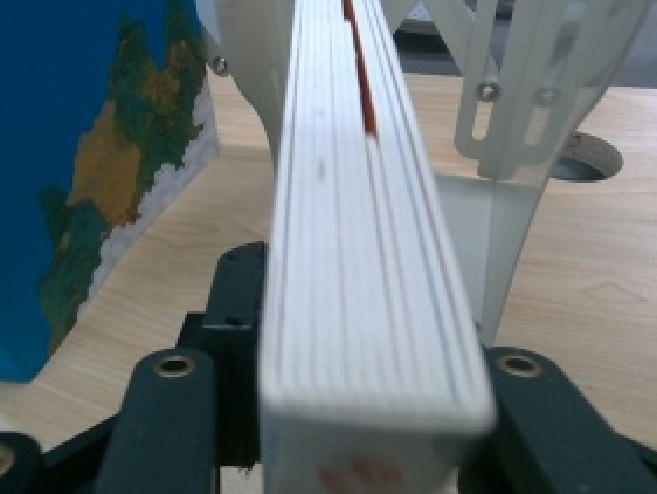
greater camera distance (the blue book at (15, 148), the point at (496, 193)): the point at (496, 193)
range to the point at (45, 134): 0.173 m
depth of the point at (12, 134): 0.160 m
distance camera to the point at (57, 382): 0.182 m
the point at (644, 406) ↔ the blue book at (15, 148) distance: 0.224 m
